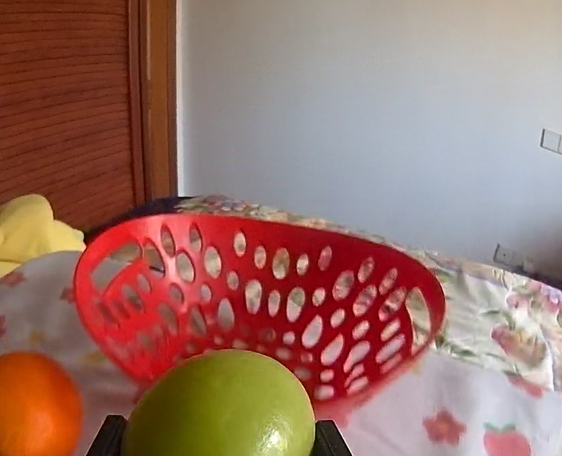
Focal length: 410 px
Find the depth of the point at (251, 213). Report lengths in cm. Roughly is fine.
134cm
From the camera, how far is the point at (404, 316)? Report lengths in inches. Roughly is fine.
11in
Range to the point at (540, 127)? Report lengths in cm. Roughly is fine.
159cm
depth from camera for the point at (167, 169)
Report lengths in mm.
2285mm
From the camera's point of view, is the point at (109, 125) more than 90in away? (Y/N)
N
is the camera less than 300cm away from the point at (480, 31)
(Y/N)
Y
